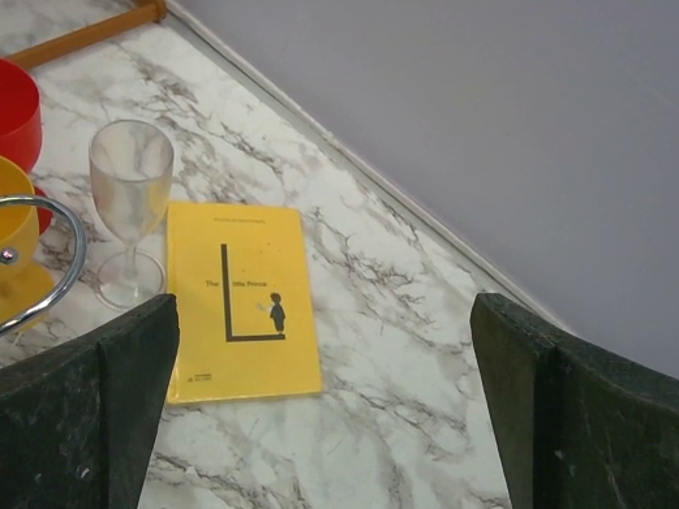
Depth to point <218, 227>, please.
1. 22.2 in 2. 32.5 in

1

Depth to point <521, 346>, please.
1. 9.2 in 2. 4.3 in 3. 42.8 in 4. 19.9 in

2

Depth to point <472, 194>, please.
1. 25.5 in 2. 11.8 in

1

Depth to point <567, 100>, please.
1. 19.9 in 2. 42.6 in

1

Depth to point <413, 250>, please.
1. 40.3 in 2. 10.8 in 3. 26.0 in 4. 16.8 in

3

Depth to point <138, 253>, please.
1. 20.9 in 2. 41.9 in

1

